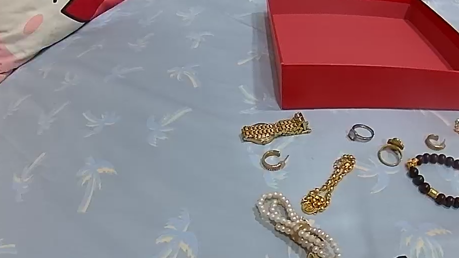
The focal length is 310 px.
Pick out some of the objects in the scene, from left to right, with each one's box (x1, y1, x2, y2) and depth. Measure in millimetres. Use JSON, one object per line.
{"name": "gold pendant", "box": [241, 112, 310, 145], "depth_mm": 254}
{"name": "gold bracelet", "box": [301, 154, 356, 214], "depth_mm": 214}
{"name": "gold ring", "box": [424, 134, 446, 150], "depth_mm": 250}

